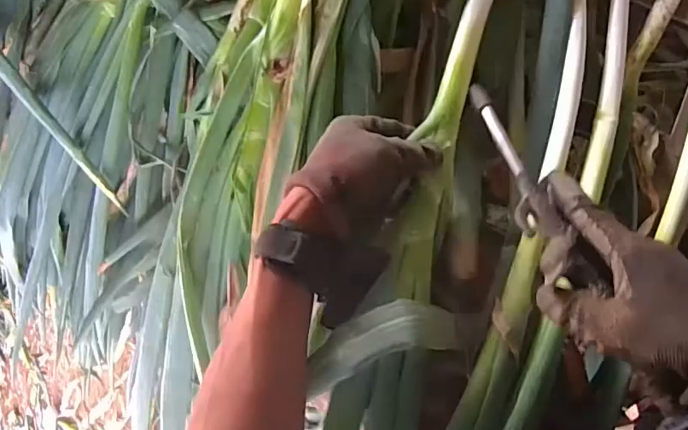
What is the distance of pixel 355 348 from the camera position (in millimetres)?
354

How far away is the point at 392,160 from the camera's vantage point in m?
0.391

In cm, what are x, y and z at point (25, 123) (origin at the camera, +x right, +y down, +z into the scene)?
(-38.1, -10.4, 53.4)

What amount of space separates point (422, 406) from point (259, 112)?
0.975 ft

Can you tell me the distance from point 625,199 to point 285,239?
337 millimetres

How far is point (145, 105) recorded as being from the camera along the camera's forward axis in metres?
0.556

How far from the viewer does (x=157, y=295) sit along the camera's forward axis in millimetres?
560

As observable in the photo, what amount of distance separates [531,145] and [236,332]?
32.6cm

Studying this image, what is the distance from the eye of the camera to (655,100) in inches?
26.75

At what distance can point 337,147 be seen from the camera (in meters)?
0.387

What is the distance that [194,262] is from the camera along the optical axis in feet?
1.679

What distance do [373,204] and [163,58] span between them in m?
0.314

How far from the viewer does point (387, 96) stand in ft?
1.778

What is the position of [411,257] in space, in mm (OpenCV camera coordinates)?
(54, 34, 418)

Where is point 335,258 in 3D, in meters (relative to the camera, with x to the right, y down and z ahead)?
(-0.006, 0.032, 0.390)

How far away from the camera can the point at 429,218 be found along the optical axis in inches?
16.85
